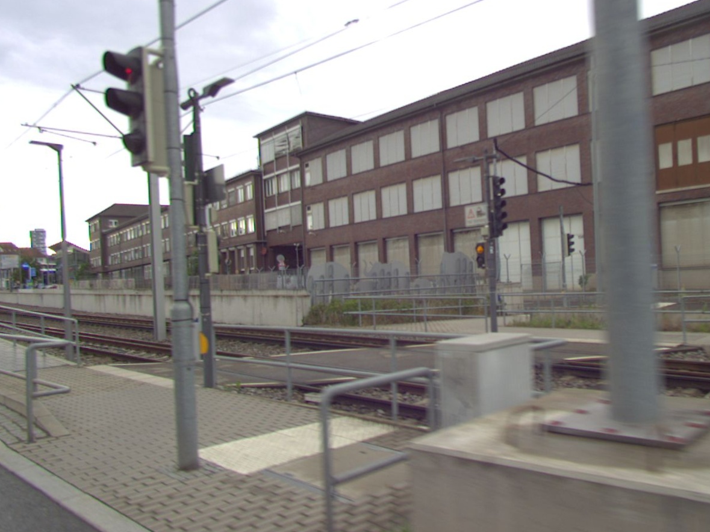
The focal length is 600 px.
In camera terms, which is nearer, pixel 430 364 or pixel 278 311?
pixel 430 364

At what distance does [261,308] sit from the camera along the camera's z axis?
73.2 ft

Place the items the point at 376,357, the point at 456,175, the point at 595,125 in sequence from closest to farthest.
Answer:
the point at 595,125
the point at 376,357
the point at 456,175

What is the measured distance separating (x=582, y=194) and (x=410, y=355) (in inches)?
1158

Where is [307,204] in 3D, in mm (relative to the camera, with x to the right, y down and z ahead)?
(-4754, -6130, 62250)

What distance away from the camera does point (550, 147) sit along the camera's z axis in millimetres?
38854

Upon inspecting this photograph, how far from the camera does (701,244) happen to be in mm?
31791

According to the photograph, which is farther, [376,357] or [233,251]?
[233,251]

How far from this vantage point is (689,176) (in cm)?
3197

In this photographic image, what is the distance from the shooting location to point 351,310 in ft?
60.3

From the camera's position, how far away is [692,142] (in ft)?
104

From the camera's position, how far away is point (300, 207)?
64665 millimetres

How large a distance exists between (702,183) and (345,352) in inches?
1085

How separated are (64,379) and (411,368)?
5.69 m

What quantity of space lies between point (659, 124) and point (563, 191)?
38056 mm

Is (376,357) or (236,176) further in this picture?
(236,176)

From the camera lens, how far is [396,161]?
50.8m

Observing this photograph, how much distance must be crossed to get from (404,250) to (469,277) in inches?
971

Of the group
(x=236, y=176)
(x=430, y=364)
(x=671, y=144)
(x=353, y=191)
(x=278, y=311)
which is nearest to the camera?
(x=430, y=364)

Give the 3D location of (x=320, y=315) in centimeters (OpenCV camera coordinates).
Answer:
(-112, 161, 2027)

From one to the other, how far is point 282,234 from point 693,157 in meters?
45.4

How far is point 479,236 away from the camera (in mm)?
44253

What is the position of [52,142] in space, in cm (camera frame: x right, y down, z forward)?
(-633, -253, 1341)
